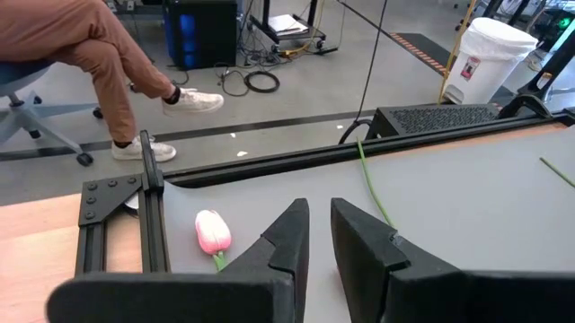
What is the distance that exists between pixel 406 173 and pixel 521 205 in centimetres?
17.4

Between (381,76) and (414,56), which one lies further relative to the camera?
(414,56)

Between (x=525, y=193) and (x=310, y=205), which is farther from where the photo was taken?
(x=525, y=193)

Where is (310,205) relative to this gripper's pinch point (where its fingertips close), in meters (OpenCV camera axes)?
(0.016, 0.034, 0.262)

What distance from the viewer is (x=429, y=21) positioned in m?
4.015

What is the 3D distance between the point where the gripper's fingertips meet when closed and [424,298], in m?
0.067

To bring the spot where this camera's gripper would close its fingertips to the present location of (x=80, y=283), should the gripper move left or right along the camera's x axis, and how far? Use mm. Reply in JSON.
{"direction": "left", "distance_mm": 36}

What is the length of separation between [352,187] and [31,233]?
14.34 inches

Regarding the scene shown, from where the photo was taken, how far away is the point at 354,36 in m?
3.258

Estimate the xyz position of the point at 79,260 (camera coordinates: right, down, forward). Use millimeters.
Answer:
(-194, 89, 266)

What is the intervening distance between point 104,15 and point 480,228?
4.457 ft

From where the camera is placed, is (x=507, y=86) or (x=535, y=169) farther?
(x=507, y=86)

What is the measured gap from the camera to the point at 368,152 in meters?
0.458

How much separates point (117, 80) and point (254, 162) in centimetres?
111.7

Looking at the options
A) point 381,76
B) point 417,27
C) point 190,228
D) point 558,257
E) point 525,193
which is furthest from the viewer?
point 417,27

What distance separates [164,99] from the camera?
4.728 ft

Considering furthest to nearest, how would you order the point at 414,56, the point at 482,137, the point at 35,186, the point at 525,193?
the point at 414,56 → the point at 35,186 → the point at 482,137 → the point at 525,193

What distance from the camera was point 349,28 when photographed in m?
3.439

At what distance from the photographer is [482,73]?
6.950 ft

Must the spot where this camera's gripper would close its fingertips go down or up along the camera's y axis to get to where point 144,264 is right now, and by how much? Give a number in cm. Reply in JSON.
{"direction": "down", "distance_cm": 7.5}

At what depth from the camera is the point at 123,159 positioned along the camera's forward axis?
4.846 ft

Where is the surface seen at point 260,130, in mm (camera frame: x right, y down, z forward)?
(-186, -211, 1817)

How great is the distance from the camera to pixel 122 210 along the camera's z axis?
31.6 centimetres

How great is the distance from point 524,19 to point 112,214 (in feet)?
16.793

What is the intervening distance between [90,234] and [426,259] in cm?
32.1

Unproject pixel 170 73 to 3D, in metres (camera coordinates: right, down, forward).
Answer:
(-0.888, -0.679, 2.152)

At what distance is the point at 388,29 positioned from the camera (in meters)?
3.570
